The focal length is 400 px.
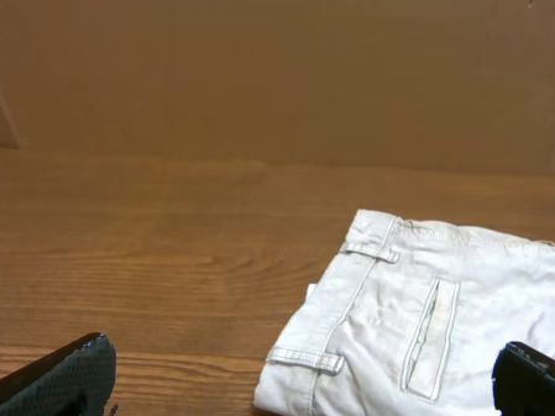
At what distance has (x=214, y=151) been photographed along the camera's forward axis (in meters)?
0.61

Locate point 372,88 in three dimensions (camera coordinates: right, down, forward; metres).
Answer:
(0.131, -0.164, 0.544)

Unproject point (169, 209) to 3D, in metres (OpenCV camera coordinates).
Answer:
(-0.125, 0.002, 0.484)

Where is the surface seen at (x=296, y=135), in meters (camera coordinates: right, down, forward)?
(0.028, -0.106, 0.588)

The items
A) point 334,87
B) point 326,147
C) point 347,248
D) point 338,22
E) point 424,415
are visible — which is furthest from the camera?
point 326,147

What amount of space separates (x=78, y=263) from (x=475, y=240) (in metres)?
0.38

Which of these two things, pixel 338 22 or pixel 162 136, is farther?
pixel 162 136

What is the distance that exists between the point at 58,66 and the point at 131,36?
114 millimetres

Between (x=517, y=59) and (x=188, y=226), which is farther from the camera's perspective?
(x=517, y=59)

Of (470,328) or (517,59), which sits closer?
(470,328)

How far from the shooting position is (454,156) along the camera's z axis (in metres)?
0.58

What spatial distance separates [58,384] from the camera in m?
0.08

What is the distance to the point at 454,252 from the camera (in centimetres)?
35.2

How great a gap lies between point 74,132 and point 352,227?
17.92 inches

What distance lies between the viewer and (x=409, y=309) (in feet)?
0.97

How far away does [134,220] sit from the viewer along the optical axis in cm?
46.4

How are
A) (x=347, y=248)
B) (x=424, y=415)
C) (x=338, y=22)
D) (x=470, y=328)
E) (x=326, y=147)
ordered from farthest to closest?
(x=326, y=147) → (x=338, y=22) → (x=347, y=248) → (x=470, y=328) → (x=424, y=415)

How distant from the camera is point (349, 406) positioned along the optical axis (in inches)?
8.91

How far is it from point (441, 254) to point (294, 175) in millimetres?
268

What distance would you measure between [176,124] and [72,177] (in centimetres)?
15.6

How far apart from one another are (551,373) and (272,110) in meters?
0.53

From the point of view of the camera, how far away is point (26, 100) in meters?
0.60

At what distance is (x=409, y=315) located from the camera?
28.9cm
